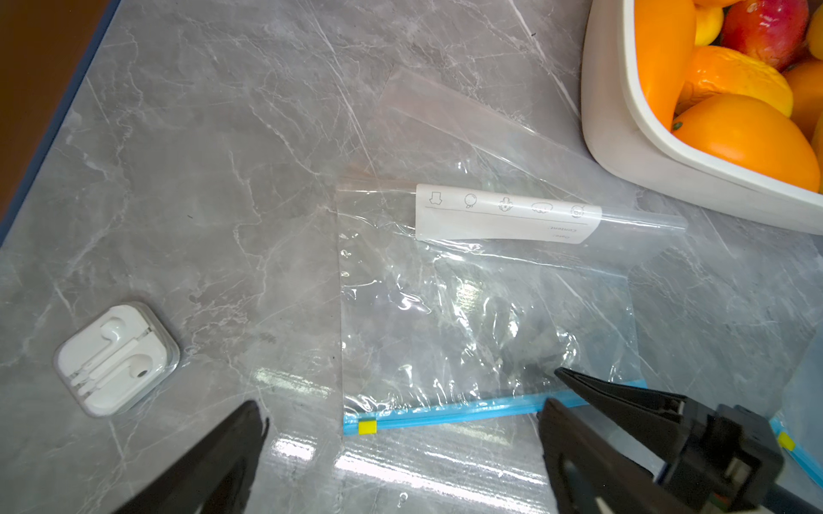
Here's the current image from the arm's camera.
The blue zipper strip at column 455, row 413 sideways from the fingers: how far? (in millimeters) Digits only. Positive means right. 43
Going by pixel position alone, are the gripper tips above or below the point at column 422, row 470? Above
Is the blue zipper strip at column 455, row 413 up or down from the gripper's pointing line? down
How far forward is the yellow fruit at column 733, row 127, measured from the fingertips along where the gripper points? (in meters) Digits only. 0.187
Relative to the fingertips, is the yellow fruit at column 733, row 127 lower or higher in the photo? Higher
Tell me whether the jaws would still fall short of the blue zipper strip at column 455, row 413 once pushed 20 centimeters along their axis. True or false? False
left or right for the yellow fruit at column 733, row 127 right
